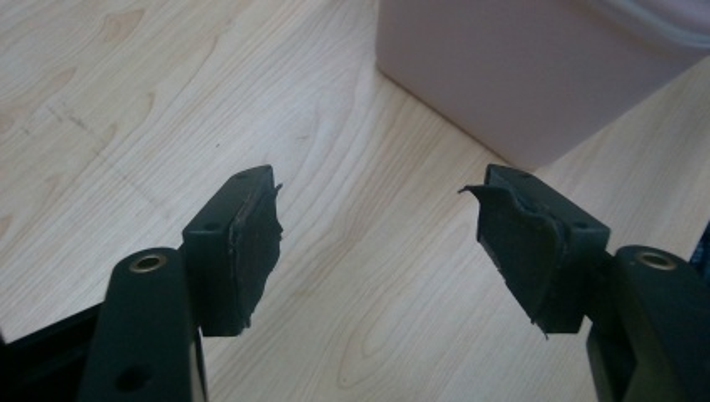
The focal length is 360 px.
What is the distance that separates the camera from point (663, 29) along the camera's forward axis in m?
0.13

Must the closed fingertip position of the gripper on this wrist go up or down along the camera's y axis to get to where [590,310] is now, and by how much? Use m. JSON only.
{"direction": "down", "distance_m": 0.028}

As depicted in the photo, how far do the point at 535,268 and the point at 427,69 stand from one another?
176 millimetres

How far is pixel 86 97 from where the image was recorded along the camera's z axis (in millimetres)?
255

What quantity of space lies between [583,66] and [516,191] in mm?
108

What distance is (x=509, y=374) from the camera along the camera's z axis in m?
0.21

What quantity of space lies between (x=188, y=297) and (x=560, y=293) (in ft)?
0.25

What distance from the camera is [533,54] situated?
0.564ft

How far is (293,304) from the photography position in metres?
0.22

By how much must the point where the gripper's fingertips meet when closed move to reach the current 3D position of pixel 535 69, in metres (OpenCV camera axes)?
(0.084, -0.060, 0.070)

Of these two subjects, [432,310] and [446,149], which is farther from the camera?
[446,149]

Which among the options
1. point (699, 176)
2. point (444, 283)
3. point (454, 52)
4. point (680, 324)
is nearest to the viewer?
point (680, 324)

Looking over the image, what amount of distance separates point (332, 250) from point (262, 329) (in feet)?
0.20

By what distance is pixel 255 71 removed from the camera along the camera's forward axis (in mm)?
265

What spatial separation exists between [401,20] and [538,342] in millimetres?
205

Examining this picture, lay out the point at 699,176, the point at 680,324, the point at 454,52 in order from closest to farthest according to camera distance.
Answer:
the point at 680,324 < the point at 454,52 < the point at 699,176

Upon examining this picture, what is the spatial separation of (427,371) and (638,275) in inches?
6.58

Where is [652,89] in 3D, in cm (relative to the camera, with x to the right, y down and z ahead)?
(12.6, -4.7, 15.3)

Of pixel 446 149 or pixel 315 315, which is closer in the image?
pixel 315 315

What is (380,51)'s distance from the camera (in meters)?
0.24

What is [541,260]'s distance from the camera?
8.0 cm

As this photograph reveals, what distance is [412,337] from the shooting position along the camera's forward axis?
0.700 feet

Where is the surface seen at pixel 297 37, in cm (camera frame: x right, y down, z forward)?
(-4.4, -12.5, 27.6)

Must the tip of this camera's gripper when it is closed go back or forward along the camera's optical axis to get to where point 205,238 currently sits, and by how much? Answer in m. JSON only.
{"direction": "back", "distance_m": 0.033}

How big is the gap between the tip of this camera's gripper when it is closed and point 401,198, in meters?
0.13

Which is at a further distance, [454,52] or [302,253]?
[302,253]

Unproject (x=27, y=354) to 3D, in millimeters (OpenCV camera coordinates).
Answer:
(-56, 26, 62)
